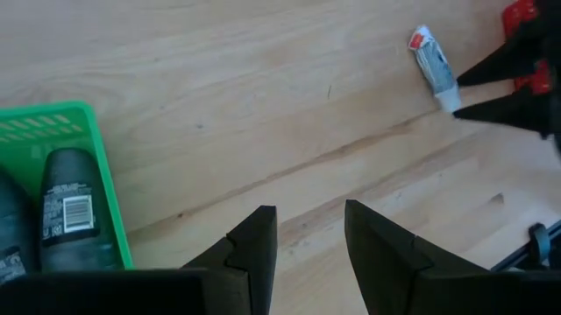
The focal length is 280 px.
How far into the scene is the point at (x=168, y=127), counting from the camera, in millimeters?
approximately 233 millimeters
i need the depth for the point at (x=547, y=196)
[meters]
approximately 0.41 meters
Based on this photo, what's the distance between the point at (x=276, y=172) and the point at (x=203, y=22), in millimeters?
approximately 145 millimeters
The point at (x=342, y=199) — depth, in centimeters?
approximately 29 centimeters
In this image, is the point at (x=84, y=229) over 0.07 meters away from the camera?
yep
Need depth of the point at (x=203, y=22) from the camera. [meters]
approximately 0.24 meters
